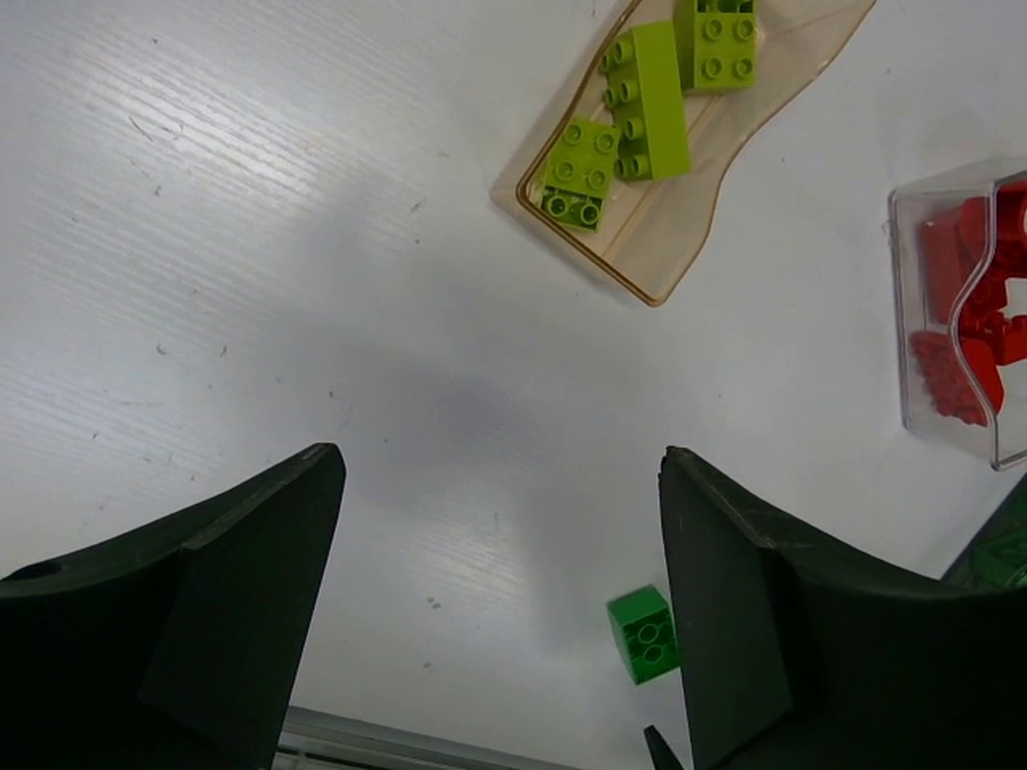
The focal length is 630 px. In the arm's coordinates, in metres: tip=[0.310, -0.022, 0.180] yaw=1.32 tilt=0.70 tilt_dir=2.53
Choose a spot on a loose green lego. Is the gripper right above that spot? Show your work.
Loose green lego: at (645, 634)
Going straight down, the gripper lands at: (404, 346)
Error right in the picture ≈ 0.132 m
Error up in the picture ≈ -0.174 m
Picture right, in the arm's axes = (cos(yaw), sin(yaw)) = (cos(1.32), sin(1.32)) = (0.248, 0.969)
Picture up, in the arm's axes = (-sin(yaw), cos(yaw)) = (-0.969, 0.248)
Move = error right × picture right + error up × picture up = 0.132 × (0.248, 0.969) + (-0.174) × (-0.969, 0.248) = (0.201, 0.085) m
Target = tip + move = (0.310, -0.022) + (0.201, 0.085) = (0.511, 0.063) m
Length of the move = √(0.201² + 0.085²) = 0.218 m
Lined up (within 0.02 m)? 0.218 ≥ 0.02, so no
